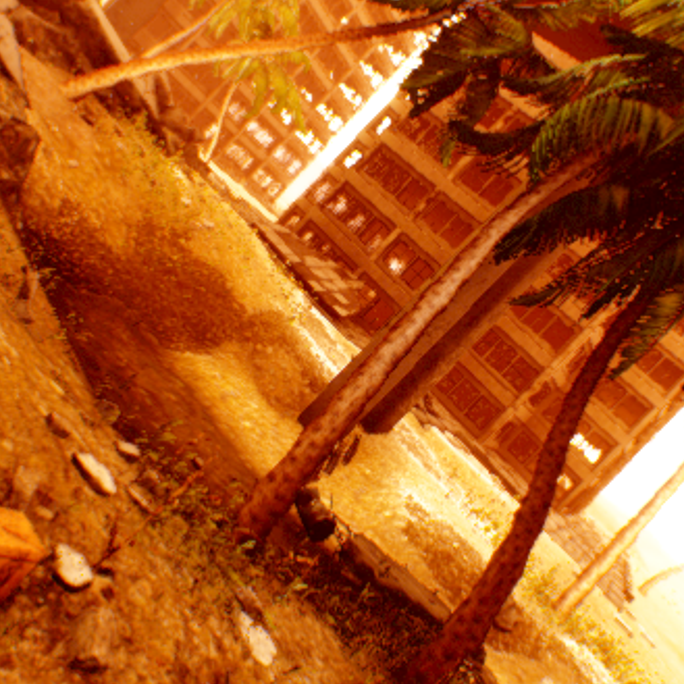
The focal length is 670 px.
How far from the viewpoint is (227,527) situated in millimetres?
7203

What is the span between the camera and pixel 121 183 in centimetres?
1735

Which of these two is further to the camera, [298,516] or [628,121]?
[298,516]

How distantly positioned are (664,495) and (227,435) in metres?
12.9

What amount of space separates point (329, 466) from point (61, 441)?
1354 cm

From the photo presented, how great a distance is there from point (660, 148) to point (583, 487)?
33.4m

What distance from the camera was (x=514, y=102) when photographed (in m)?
34.6

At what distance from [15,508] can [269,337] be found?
17.6m

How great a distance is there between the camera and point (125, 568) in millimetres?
5065

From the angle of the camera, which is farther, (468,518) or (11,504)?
(468,518)

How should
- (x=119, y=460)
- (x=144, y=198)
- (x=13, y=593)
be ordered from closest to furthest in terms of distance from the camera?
(x=13, y=593)
(x=119, y=460)
(x=144, y=198)

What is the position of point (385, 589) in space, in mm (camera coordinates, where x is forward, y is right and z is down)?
(11950, 815, 4311)

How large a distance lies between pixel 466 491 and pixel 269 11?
22981 millimetres

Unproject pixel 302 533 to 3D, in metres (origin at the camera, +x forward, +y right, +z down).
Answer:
(12.42, -0.67, 3.44)

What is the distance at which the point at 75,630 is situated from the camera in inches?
168

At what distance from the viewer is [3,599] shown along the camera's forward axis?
389cm

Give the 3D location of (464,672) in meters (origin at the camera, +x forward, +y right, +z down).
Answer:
(10.66, 1.97, 5.15)

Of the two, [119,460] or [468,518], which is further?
[468,518]

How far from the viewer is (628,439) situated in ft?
125

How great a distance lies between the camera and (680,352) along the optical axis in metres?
37.9

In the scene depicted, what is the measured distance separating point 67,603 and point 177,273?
1556cm

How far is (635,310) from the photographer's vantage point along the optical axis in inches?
416

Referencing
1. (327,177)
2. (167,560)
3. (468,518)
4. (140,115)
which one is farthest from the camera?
(327,177)
